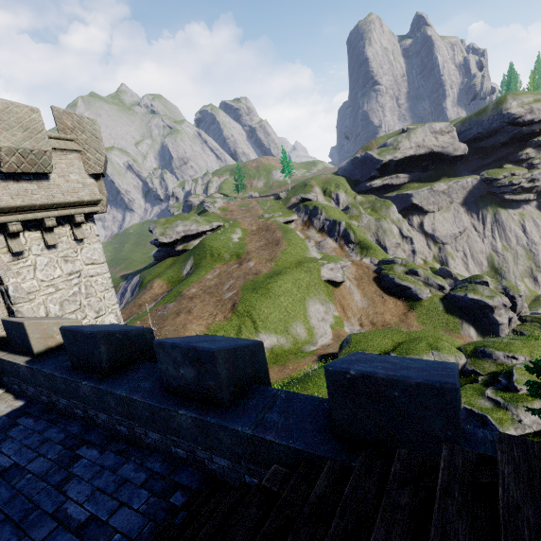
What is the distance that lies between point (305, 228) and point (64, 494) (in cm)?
5511

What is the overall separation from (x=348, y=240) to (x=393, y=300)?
13863mm

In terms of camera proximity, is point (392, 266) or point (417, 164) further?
point (417, 164)

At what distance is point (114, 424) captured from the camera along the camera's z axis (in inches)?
235

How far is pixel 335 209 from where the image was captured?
188 ft

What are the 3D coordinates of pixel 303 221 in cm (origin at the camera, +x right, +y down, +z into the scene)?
(653, -979, 5974)

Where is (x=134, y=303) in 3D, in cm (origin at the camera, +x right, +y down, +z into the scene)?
(-2022, 478, 4583)

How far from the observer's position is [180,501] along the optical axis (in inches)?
178

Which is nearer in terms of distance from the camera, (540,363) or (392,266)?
(540,363)

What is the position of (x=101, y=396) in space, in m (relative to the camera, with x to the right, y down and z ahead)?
(-3.19, 2.38, 5.90)

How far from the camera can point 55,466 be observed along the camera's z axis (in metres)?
5.60

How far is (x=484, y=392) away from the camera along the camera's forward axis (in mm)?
18533

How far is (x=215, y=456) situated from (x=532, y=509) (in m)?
4.04

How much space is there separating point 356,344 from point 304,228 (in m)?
35.4

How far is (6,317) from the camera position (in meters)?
8.89

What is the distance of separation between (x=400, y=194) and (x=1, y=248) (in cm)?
6949

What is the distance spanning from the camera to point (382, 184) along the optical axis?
6719 cm

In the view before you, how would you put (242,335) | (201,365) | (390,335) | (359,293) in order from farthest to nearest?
(359,293), (242,335), (390,335), (201,365)

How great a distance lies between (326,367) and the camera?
354 cm

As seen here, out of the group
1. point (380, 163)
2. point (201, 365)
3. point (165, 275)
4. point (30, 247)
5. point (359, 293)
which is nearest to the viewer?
point (201, 365)

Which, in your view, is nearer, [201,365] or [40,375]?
[201,365]

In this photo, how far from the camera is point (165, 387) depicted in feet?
17.3

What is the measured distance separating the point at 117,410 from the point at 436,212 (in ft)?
241
